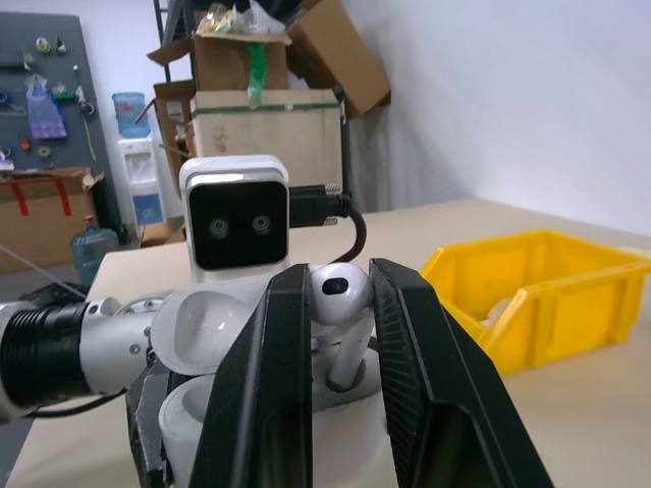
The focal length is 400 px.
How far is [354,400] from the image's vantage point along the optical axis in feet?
0.33

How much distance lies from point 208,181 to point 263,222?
0.03 m

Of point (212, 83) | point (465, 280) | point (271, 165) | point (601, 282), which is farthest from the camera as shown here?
point (212, 83)

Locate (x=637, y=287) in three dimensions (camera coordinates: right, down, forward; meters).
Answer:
(0.254, 0.036, 0.329)

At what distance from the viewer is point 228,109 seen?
3.456ft

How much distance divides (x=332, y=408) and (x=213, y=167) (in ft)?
0.36

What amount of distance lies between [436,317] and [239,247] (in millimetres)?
115

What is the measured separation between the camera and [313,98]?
1121mm

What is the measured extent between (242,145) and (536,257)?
2.776 feet

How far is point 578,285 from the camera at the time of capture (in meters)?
0.30

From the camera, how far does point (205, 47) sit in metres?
1.01

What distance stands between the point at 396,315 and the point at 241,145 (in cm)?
108.2

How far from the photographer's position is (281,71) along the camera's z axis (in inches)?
42.84

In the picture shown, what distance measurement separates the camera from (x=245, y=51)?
1040mm

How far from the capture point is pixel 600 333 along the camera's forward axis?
0.34m

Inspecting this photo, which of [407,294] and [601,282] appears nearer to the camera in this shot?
[407,294]

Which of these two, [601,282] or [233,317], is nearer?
[233,317]

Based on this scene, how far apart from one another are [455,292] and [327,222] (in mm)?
248

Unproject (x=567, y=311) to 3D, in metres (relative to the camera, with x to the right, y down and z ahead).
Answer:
(0.188, 0.052, 0.313)

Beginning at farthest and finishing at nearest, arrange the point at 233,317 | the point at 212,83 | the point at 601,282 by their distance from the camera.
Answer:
1. the point at 212,83
2. the point at 601,282
3. the point at 233,317

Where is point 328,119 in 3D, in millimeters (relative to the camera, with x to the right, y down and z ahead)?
(10, -355, 1155)

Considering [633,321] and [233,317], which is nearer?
[233,317]

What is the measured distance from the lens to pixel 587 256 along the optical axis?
1.280 feet
